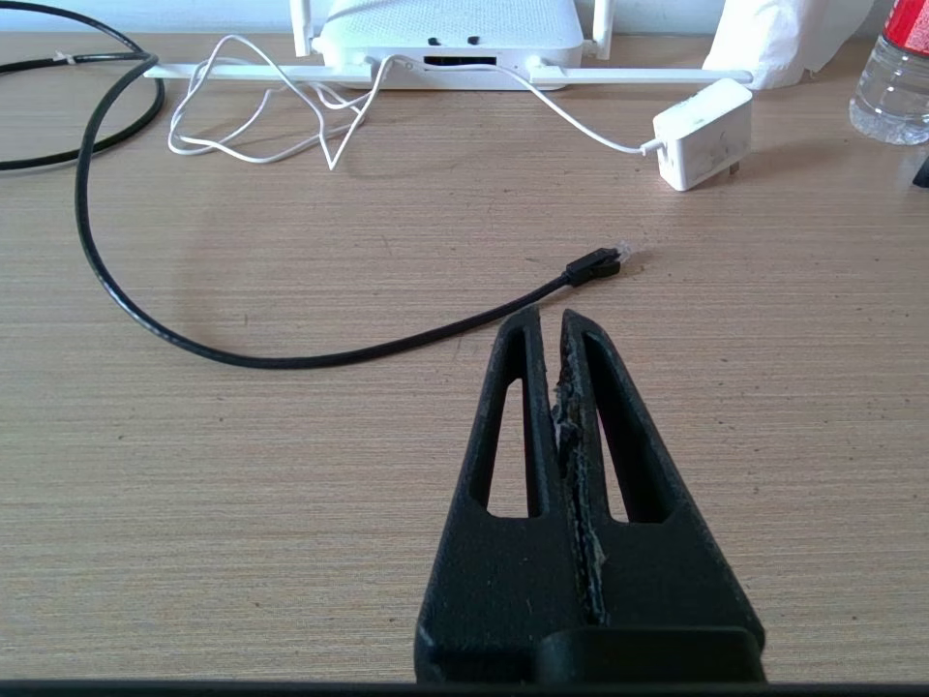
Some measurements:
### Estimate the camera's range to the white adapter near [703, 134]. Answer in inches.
16

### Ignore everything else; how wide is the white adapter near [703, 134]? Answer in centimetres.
7

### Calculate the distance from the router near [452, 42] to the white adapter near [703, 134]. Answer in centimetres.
22

